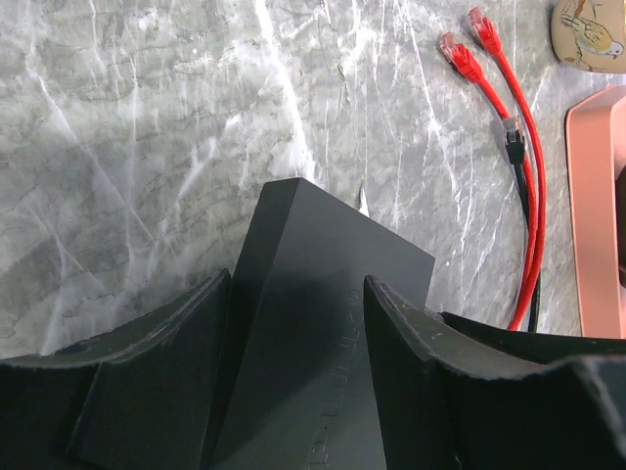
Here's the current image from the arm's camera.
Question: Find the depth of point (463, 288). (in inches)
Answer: about 10.8 in

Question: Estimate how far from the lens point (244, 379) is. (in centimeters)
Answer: about 13.1 cm

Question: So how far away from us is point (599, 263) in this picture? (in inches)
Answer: about 16.5 in

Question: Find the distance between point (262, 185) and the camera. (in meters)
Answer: about 0.165 m

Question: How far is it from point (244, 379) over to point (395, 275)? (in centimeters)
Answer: about 8.7 cm

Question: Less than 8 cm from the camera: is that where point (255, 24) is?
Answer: no

